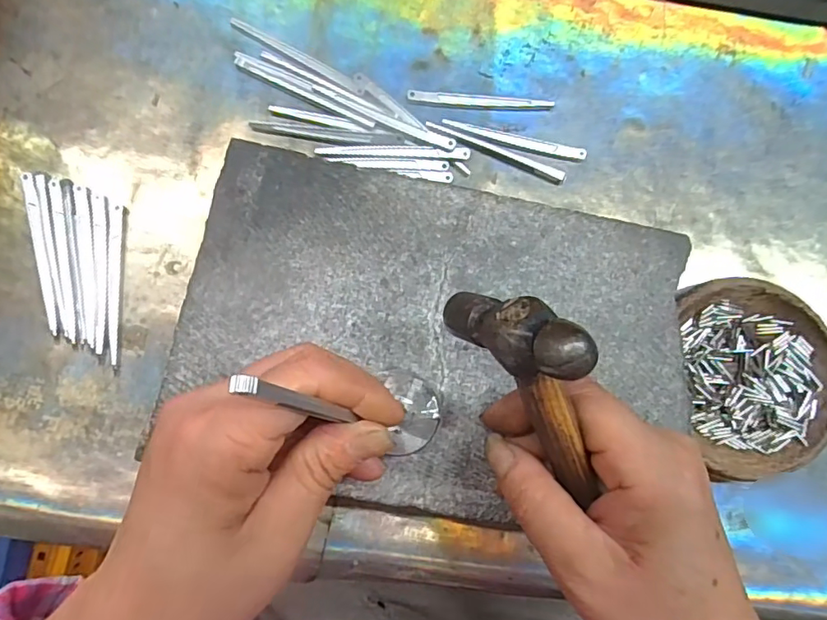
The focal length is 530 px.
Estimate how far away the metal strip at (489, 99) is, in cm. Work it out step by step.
Opposite edges: (406, 96), (553, 106)
True size ~ 9.0 cm
Size in the image = sqrt((553 - 406)**2 + (106 - 96)**2) = 147 px
Depth = focal length * true size / size in the image = 530 * 9.0 / 147 = 32.4 cm
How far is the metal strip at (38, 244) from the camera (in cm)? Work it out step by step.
Opposite edges: (26, 172), (55, 336)
True size ~ 9.1 cm
Size in the image = sqrt((55 - 26)**2 + (336 - 172)**2) = 167 px
Depth = focal length * true size / size in the image = 530 * 9.1 / 167 = 28.9 cm
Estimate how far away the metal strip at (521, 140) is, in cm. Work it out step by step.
Opposite edges: (442, 123), (587, 155)
True size ~ 8.9 cm
Size in the image = sqrt((587 - 442)**2 + (155 - 123)**2) = 148 px
Depth = focal length * true size / size in the image = 530 * 8.9 / 148 = 31.9 cm
